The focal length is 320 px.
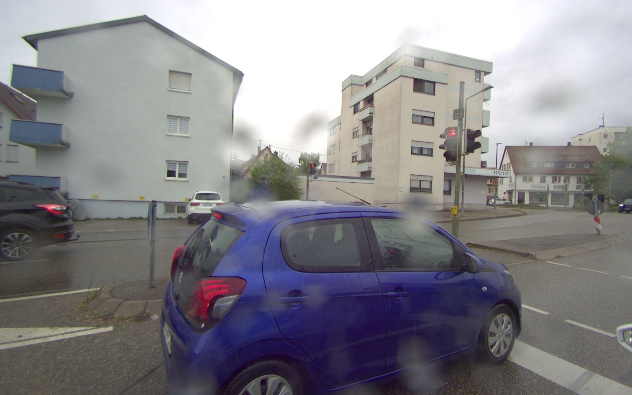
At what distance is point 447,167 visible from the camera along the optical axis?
31.3 m

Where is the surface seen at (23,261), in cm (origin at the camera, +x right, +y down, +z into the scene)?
(-603, 122, 662)

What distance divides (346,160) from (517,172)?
156ft

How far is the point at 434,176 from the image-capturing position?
30597 mm

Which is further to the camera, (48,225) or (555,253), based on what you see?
(555,253)

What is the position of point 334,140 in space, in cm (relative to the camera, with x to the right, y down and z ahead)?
(244, -858, 4874)

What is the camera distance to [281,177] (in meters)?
16.9

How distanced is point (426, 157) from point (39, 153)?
28.2 metres

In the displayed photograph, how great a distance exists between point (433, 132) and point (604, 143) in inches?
1991

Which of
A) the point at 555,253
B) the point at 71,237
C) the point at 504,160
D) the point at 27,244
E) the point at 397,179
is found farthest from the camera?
the point at 504,160

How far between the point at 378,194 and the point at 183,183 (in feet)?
61.5

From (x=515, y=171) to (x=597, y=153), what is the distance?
17090mm

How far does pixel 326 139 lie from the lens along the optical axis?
52033 millimetres

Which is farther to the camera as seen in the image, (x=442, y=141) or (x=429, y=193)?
(x=429, y=193)

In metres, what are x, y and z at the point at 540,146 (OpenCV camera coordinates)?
(48.62, -11.24, 70.84)

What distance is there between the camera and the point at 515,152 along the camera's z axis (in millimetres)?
70940

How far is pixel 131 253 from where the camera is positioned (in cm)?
1897

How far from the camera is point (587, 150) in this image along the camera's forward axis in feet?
225

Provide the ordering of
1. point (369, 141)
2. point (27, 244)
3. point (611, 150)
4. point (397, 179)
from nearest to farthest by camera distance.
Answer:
point (27, 244), point (397, 179), point (369, 141), point (611, 150)

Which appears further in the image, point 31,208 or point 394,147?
point 394,147

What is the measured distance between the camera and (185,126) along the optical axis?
20089 mm

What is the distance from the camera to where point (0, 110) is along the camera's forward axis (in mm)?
29439

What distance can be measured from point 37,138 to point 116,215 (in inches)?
204
